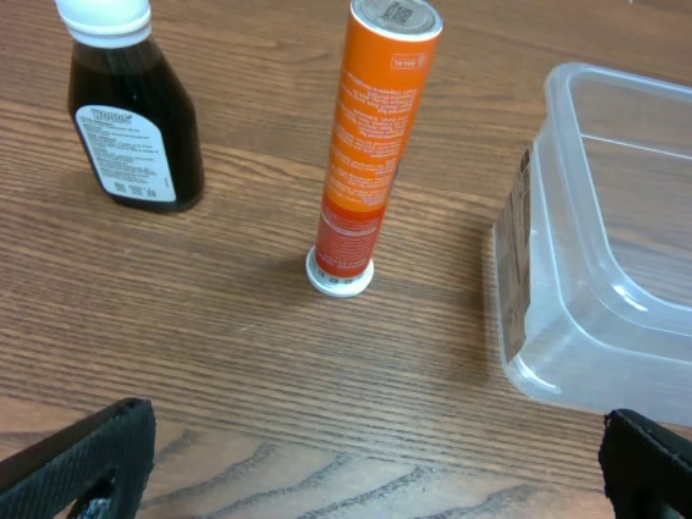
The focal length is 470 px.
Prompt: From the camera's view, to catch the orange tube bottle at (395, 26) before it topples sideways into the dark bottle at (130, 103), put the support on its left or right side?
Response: left

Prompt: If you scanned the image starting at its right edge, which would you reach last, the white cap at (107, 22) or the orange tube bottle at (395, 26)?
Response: the white cap

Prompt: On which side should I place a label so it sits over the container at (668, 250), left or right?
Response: right

